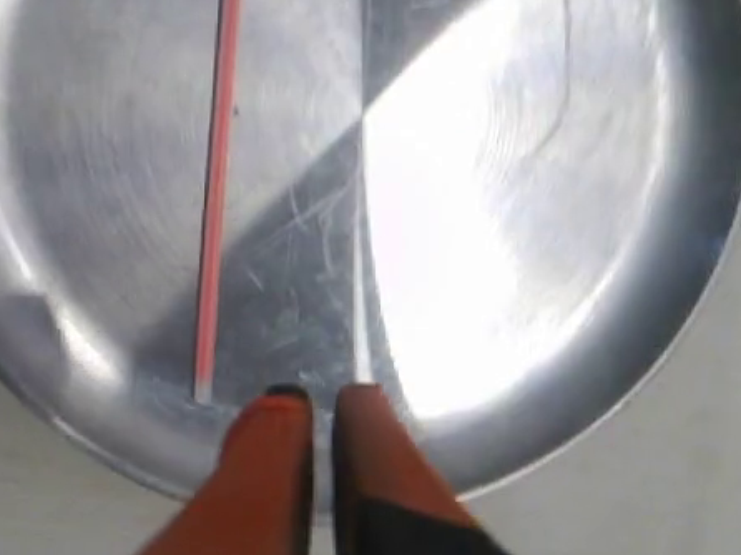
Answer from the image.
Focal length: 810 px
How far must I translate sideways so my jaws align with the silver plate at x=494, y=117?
Right 5.0 cm.
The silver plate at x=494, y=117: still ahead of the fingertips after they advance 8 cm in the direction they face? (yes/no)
Yes.
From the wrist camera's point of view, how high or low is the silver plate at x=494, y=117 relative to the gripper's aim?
Up 1.7 cm.
